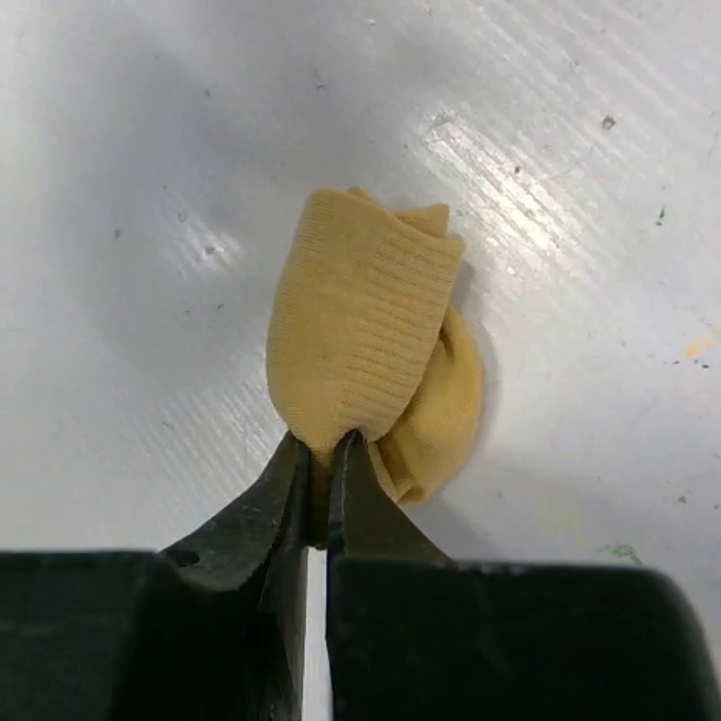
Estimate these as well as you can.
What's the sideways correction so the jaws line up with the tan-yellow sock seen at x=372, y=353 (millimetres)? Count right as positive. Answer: +10
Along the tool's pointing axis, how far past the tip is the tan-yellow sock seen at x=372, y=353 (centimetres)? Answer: 0.8
